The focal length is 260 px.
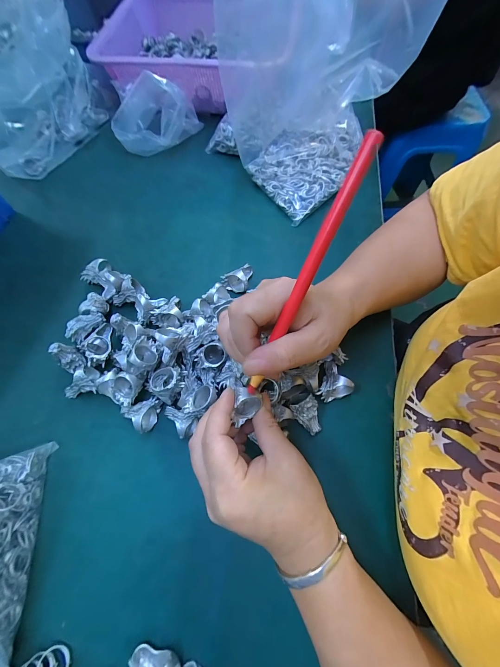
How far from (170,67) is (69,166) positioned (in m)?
0.218

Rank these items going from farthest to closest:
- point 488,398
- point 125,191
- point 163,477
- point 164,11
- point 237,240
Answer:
1. point 164,11
2. point 125,191
3. point 237,240
4. point 163,477
5. point 488,398

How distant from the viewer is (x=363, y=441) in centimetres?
24.6

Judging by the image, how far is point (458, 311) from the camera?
19.1 centimetres

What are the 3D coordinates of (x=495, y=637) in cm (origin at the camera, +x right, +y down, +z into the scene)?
(10.7, 13.3, 11.4)

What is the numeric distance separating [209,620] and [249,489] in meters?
0.140

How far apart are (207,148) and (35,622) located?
575mm

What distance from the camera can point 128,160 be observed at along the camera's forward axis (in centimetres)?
42.1

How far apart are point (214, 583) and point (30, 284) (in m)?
0.388

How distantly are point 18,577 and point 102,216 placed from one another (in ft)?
1.317

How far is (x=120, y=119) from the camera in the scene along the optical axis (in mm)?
395

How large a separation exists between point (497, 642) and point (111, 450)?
0.929 feet

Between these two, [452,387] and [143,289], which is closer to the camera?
[452,387]

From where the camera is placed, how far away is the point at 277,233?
13.73 inches

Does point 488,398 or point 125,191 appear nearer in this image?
point 488,398

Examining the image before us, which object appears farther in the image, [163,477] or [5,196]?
[5,196]

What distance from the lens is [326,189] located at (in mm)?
350

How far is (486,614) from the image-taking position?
121mm

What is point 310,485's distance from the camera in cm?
17.2

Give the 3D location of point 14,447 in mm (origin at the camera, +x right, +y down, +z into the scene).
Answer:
(-234, 113, 258)

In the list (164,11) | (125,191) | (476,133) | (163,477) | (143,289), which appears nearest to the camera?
(163,477)

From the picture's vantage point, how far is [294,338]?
0.172 m

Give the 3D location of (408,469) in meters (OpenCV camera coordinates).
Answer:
(0.116, 0.099, 0.190)
